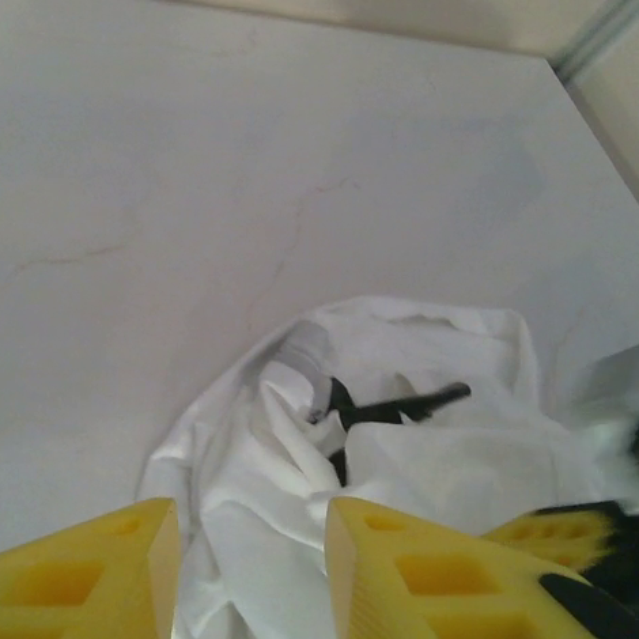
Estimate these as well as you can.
Should the gripper translate right or left in the image frame to decrease separation from the t-shirt at (x=381, y=476)? -> right
From the camera's view, is my hand to the left of the thin dark strip at (x=400, y=403)? (Y/N) -> Y
